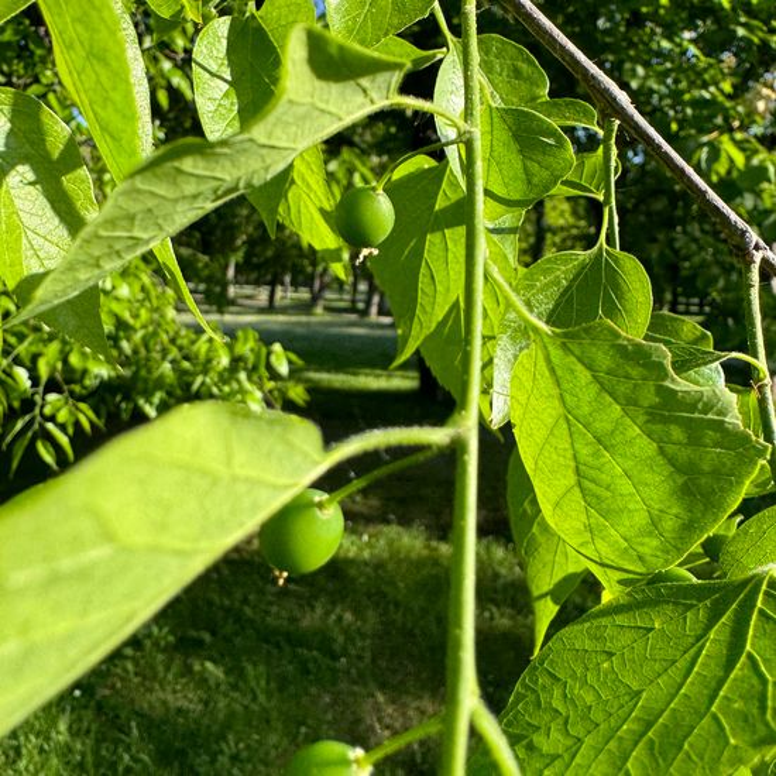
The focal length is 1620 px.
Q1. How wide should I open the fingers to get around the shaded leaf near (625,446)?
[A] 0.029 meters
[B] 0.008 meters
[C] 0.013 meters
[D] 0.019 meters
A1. A

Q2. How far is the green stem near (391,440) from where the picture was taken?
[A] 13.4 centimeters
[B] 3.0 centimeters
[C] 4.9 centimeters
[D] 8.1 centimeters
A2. A

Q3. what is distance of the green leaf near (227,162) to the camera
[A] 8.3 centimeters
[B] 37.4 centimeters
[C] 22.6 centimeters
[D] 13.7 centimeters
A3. D

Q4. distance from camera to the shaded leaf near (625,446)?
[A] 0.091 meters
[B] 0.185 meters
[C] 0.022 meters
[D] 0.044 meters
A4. B

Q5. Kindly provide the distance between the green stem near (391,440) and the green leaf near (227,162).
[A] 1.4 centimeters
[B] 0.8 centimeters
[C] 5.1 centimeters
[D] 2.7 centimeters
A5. D

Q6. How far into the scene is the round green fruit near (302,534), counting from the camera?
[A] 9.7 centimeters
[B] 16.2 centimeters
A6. B

